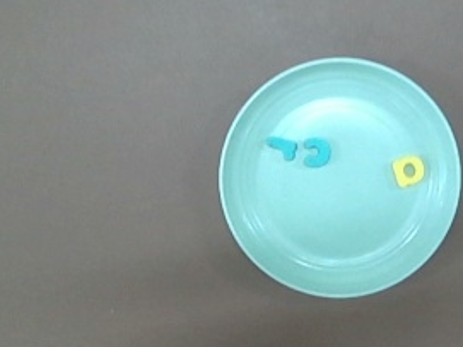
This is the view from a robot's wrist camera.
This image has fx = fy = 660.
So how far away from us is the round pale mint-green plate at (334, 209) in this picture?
564 millimetres
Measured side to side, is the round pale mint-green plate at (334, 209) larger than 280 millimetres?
No
